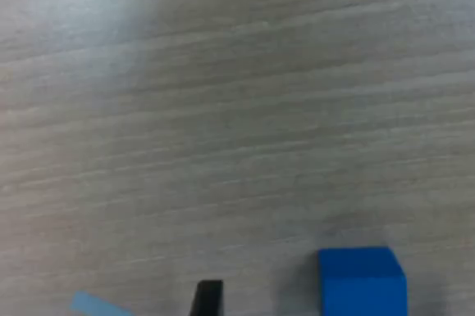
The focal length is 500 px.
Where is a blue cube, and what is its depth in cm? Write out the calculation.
Pixel: (363, 281)
Endpoints: (321, 281), (406, 281)
Apparent size = 406 - 321 = 85 px
Physical size: about 2.6 cm
Depth = focal length * physical size / apparent size = 500 * 2.6 / 85 = 15.3 cm
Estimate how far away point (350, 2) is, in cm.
16.8
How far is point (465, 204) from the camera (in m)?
0.174
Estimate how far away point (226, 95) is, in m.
0.172
